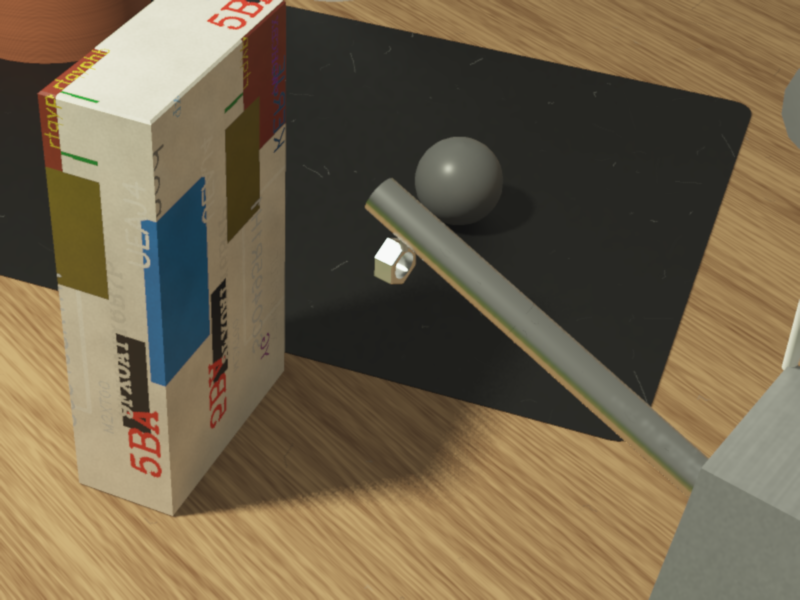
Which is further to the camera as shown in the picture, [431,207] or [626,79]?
[626,79]

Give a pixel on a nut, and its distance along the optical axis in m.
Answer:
(394,262), 0.360 m

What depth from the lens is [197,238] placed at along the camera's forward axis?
0.504 metres

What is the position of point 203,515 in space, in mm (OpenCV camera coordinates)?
(-70, 77, 552)

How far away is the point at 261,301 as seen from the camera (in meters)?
0.573

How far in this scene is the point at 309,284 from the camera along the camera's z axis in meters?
0.663

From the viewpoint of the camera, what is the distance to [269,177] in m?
0.547

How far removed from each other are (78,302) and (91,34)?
330 mm

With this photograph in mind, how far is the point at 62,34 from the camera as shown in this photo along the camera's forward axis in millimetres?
794

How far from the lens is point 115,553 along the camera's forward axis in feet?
1.758

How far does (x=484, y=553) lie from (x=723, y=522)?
367 millimetres

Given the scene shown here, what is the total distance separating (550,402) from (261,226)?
0.460 feet

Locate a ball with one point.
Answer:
(459,180)

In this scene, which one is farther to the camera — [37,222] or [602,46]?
[602,46]

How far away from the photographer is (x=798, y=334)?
19.2cm

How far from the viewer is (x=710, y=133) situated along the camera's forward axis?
0.780 m

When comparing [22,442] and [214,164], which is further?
[22,442]

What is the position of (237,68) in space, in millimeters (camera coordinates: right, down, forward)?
(-52, -75, 496)
